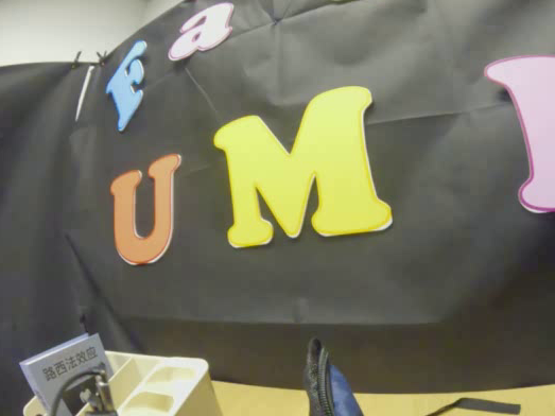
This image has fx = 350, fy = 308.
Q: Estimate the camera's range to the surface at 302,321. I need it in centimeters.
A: About 63.4 cm.
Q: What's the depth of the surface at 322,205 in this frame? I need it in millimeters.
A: About 640 mm.
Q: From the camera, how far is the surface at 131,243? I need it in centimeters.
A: About 96.4 cm.
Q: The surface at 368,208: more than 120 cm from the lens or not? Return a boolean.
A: False
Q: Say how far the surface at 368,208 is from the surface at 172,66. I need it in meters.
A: About 0.811 m.
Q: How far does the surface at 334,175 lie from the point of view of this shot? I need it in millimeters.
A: About 629 mm.
